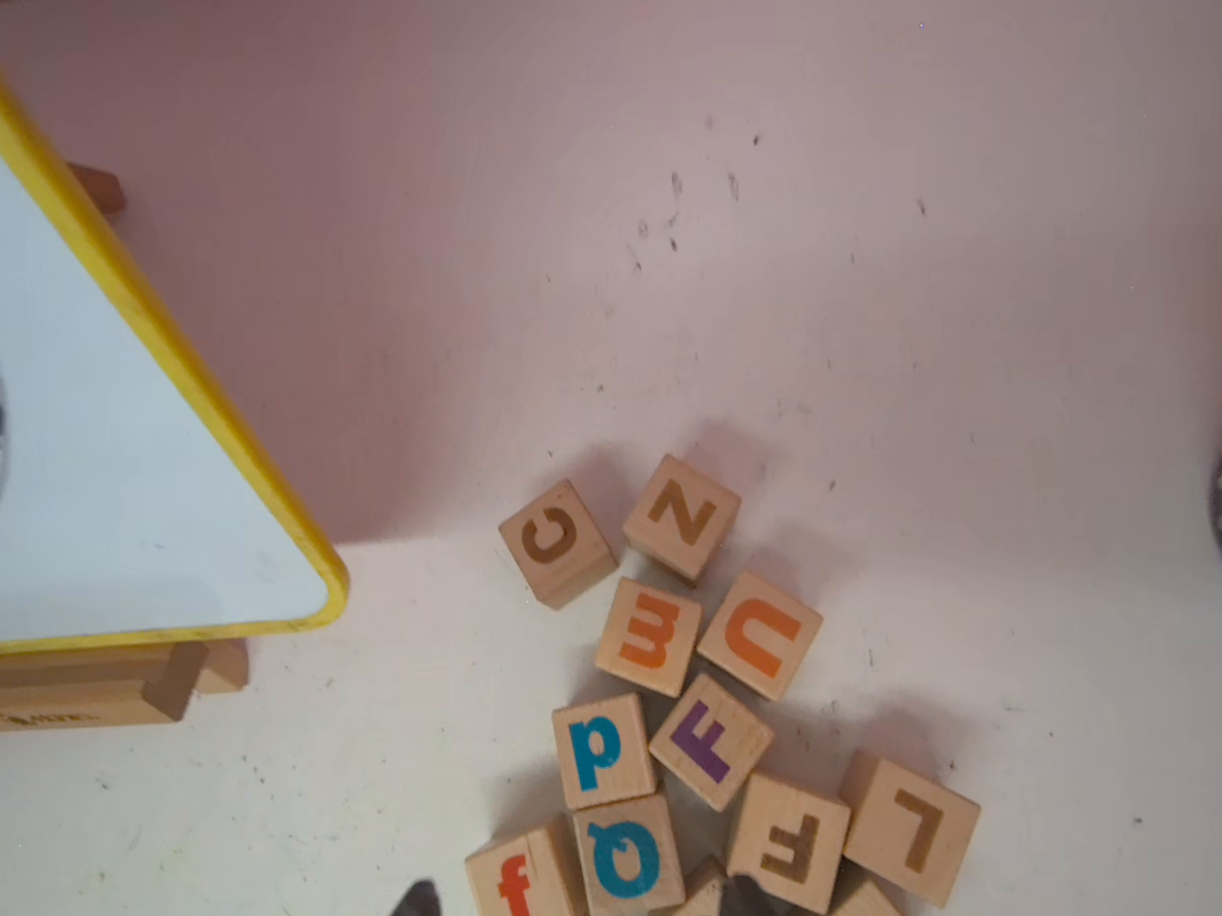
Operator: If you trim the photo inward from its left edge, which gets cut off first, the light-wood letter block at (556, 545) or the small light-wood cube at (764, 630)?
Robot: the light-wood letter block
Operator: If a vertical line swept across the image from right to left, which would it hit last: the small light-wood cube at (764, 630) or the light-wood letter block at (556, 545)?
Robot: the light-wood letter block
